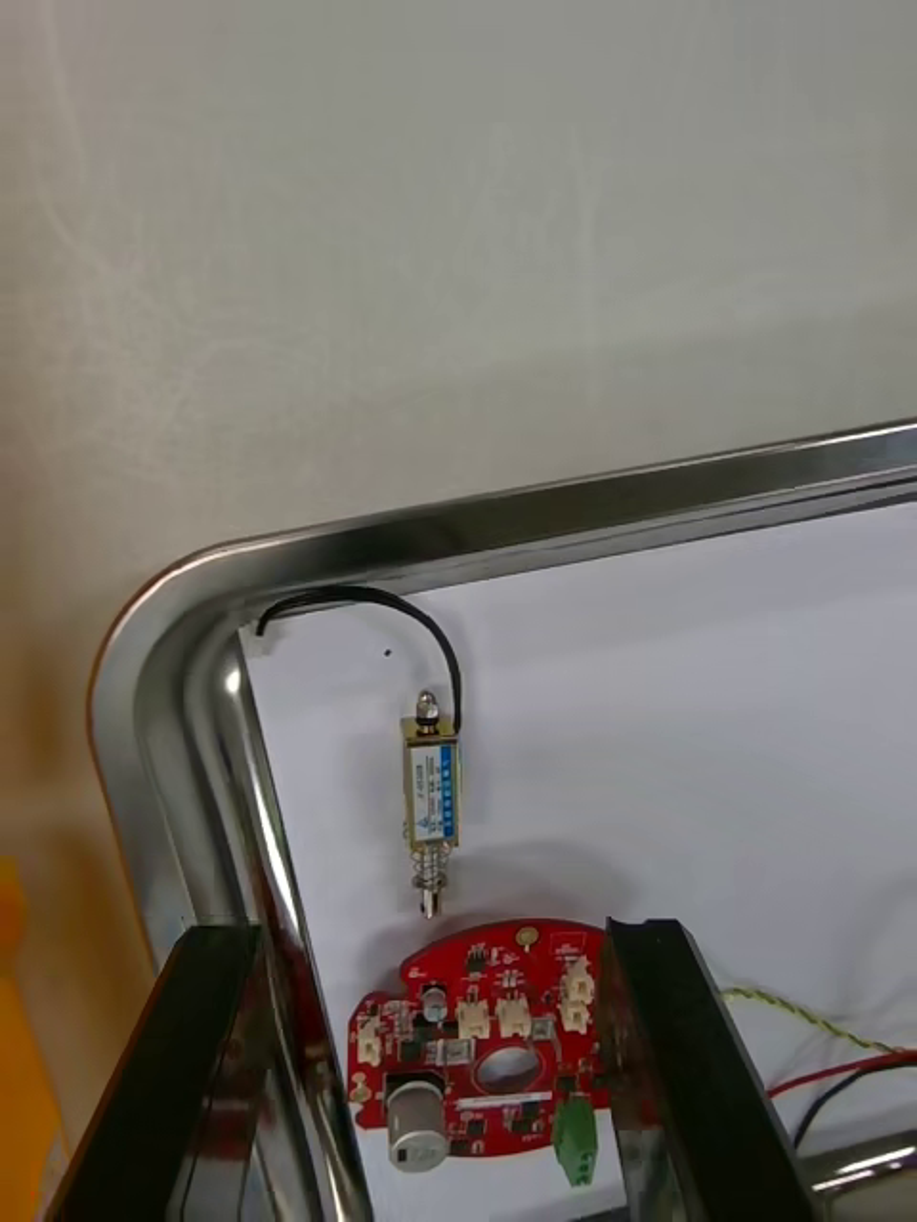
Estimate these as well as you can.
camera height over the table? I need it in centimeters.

18.8 cm.

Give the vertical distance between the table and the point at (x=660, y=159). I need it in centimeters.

0.0 cm.

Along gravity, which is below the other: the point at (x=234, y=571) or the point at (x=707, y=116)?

The point at (x=707, y=116).

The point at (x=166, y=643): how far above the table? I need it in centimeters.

2.5 cm.

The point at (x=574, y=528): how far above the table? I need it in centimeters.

3.1 cm.

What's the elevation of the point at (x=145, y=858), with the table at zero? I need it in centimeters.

2.8 cm.

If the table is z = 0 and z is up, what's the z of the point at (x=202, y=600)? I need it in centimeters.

2.9 cm.

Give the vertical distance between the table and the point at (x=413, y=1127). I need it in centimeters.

2.0 cm.

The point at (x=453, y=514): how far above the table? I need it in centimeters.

3.1 cm.

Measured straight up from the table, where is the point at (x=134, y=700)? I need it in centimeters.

2.8 cm.

